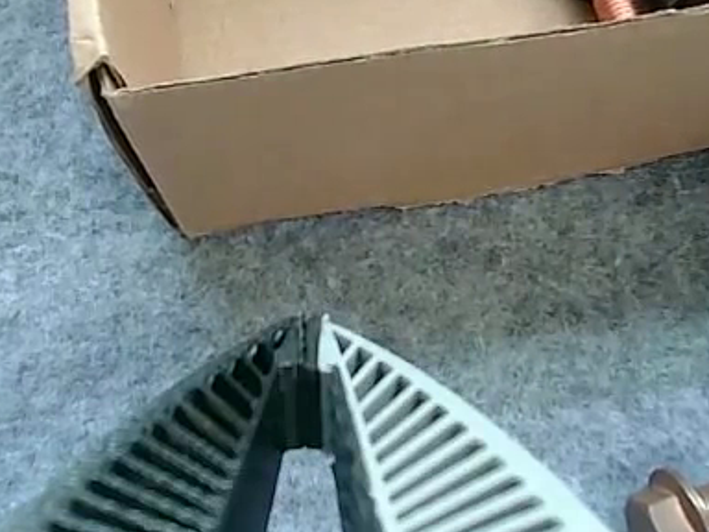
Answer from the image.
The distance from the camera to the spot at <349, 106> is 14.1 cm.
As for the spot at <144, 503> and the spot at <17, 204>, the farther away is the spot at <17, 204>.
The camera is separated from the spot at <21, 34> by 20.9 cm.
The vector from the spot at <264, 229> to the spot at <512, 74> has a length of 6.8 cm.
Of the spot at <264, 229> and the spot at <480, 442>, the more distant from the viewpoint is the spot at <264, 229>.
